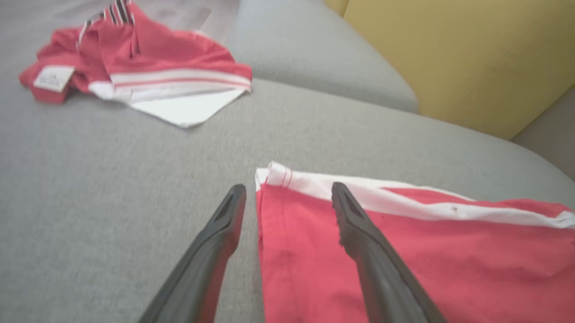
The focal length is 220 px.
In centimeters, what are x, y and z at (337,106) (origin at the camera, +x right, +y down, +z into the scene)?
(8.0, -10.3, 34.8)

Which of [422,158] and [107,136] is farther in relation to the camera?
[422,158]

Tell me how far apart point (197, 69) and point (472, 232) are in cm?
33.1

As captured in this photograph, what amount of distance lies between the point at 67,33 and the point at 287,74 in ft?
1.26

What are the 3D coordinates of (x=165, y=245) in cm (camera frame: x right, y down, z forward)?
(-8.1, 5.0, 14.5)

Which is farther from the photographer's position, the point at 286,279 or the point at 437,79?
the point at 437,79

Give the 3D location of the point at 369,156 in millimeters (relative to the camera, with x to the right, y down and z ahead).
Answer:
(98, -17, 263)

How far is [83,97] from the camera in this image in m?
0.22

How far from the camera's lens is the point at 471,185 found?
0.28 meters

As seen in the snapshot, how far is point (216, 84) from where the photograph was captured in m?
0.27

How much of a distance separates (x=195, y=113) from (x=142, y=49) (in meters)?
0.09

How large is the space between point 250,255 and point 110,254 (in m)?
0.09

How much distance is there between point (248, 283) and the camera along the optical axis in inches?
5.62

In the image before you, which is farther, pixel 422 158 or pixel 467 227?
pixel 422 158

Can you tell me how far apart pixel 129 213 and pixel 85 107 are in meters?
0.14

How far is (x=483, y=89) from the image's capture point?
0.54 m

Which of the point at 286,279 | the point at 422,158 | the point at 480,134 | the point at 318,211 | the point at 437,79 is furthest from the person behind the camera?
the point at 437,79

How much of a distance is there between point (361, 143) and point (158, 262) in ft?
0.80

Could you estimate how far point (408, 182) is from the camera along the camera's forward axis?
247mm

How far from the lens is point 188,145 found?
20.6cm

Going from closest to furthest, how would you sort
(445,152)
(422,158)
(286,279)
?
(286,279) < (422,158) < (445,152)

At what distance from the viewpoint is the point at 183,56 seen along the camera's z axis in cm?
25.8

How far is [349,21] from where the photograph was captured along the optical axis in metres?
1.23
